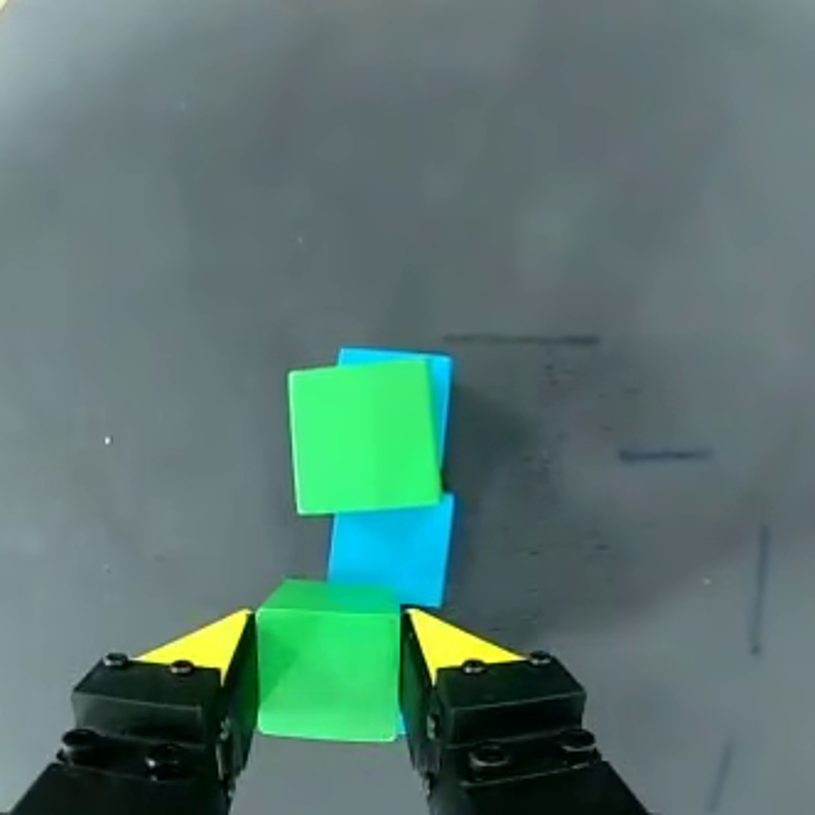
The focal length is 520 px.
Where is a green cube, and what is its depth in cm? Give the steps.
Position in the image: (362, 421)
Edges: (358, 366), (369, 508)
Size in the image = sqrt((369 - 358)^2 + (508 - 366)^2) = 142 px
Real size: about 2.9 cm
Distance from the camera = focal length * real size / size in the image = 520 * 2.9 / 142 = 10.6 cm
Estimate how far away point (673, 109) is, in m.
0.152
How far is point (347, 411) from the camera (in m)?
0.105
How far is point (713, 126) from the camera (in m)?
0.148
